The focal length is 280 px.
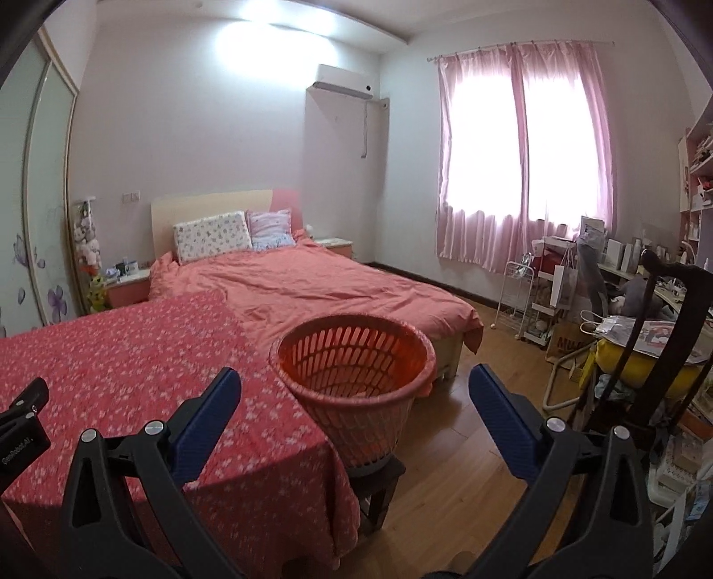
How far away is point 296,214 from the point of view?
2.601 meters

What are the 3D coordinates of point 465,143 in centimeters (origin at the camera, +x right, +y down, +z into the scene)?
(102.7, -139.9, 220.8)

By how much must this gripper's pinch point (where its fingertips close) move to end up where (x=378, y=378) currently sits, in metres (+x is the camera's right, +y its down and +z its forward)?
(0.044, 0.155, 0.446)

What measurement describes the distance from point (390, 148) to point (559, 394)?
3.020 metres

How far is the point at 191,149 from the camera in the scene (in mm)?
1854

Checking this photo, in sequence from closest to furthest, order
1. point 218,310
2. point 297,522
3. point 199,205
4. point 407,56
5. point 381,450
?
point 297,522 < point 381,450 < point 218,310 < point 199,205 < point 407,56

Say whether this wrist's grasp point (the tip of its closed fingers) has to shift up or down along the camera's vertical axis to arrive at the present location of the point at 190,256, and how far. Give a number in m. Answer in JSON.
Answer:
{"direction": "up", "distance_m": 0.303}

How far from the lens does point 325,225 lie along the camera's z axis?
2.973 meters

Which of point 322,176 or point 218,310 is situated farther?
point 322,176

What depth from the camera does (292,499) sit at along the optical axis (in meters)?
0.235

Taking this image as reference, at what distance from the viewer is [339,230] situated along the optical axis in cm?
310.2

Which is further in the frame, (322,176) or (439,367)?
(322,176)

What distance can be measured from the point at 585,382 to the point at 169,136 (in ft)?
11.698

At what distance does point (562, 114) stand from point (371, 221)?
2.515 m

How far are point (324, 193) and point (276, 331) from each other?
224.3cm

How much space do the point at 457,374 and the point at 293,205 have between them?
6.921 ft

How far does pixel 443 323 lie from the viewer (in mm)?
1134

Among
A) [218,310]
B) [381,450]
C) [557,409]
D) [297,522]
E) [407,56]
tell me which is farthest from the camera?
[407,56]

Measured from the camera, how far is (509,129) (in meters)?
1.814

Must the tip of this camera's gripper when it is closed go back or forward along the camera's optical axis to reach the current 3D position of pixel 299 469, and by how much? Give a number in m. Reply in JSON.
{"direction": "forward", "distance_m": 0.104}

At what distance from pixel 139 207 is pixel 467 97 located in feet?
10.336

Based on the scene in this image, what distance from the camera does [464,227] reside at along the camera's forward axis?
7.971 feet

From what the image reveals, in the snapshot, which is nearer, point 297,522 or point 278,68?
point 297,522

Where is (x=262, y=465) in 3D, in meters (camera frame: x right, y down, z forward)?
(-0.090, 0.165, 0.209)

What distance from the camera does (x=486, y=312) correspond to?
7.464 feet

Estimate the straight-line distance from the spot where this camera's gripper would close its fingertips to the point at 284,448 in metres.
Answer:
0.175

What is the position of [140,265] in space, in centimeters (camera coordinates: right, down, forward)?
(-188.4, -21.9, 182.8)
